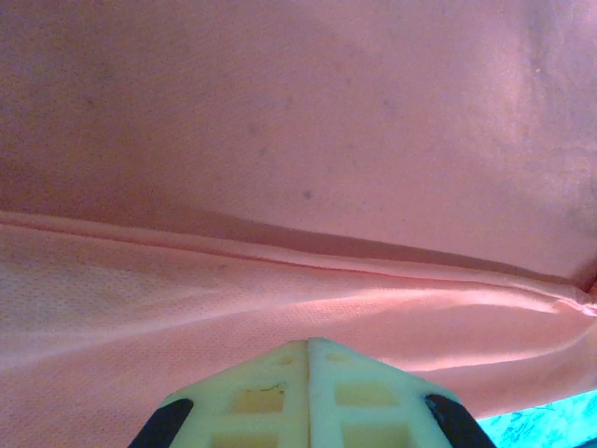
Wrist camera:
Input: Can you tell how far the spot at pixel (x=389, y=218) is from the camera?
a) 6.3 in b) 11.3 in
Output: a
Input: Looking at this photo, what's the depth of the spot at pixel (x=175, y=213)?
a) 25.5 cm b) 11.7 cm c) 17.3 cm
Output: b
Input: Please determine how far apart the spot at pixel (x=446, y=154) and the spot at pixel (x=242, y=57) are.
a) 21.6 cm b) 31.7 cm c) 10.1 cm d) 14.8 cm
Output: c
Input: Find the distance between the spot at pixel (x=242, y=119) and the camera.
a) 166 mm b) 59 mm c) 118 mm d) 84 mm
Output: c
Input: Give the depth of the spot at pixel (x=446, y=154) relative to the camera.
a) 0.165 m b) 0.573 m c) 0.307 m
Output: a
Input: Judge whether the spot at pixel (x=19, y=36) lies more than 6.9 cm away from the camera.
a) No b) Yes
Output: b
